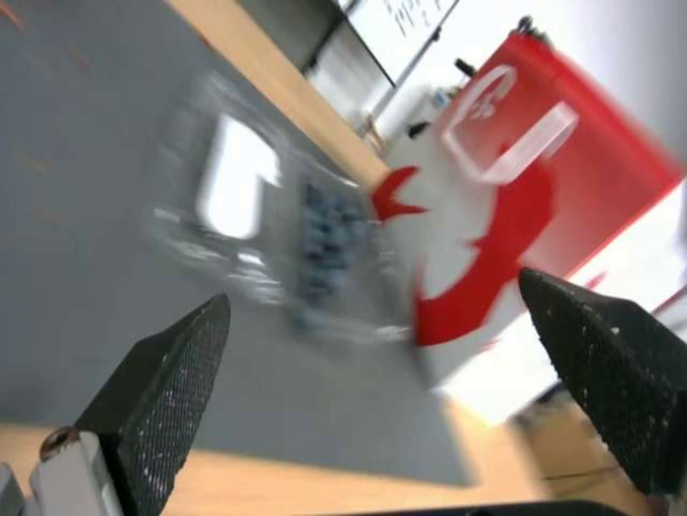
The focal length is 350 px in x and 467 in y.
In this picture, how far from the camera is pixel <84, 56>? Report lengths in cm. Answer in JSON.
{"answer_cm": 24}
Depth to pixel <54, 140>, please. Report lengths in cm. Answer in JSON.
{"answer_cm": 19}
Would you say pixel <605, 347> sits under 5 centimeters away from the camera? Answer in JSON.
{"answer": false}
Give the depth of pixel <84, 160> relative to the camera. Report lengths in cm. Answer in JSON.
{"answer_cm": 20}
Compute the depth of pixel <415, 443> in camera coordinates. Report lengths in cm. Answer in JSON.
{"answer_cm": 32}
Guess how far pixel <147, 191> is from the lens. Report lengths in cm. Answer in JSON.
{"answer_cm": 23}
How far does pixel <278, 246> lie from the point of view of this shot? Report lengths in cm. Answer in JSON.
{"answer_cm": 31}
